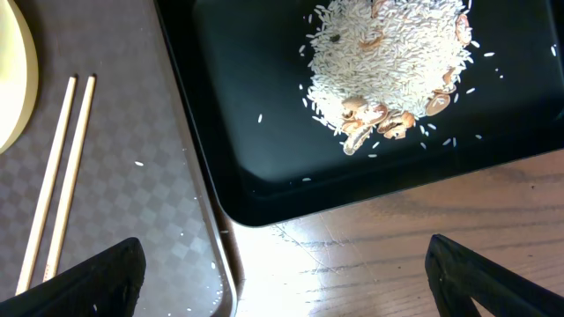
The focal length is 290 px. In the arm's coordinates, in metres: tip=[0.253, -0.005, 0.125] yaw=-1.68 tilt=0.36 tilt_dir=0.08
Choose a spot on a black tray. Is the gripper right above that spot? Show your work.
Black tray: pixel (235, 39)
Spot straight below the gripper: (291, 187)
Gap right in the image ≈ -0.045 m
Gap up in the image ≈ 0.116 m
Image right, in the arm's axes = (cos(yaw), sin(yaw)) = (cos(-1.68), sin(-1.68)) = (-0.109, -0.994)
Image up, in the arm's axes = (-sin(yaw), cos(yaw)) = (0.994, -0.109)
Move = gap right × image right + gap up × image up = -0.045 × (-0.109, -0.994) + 0.116 × (0.994, -0.109) = (0.120, 0.032) m
New position = tip + move = (0.253, -0.005) + (0.120, 0.032) = (0.373, 0.027) m
Length of the move = √(0.120² + 0.032²) = 0.124 m
Lined up (within 0.02 m)? 0.124 ≥ 0.02, so no
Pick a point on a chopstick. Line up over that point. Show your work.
Chopstick: pixel (44, 199)
Spot straight below the gripper: (291, 187)
Gap right in the image ≈ -0.216 m
Gap up in the image ≈ -0.016 m
Image right, in the arm's axes = (cos(yaw), sin(yaw)) = (cos(-1.68), sin(-1.68)) = (-0.109, -0.994)
Image up, in the arm's axes = (-sin(yaw), cos(yaw)) = (0.994, -0.109)
Move = gap right × image right + gap up × image up = -0.216 × (-0.109, -0.994) + (-0.016) × (0.994, -0.109) = (0.008, 0.216) m
New position = tip + move = (0.253, -0.005) + (0.008, 0.216) = (0.261, 0.211) m
Length of the move = √(0.008² + 0.216²) = 0.216 m
Already lined up (within 0.02 m)? 0.216 ≥ 0.02, so no
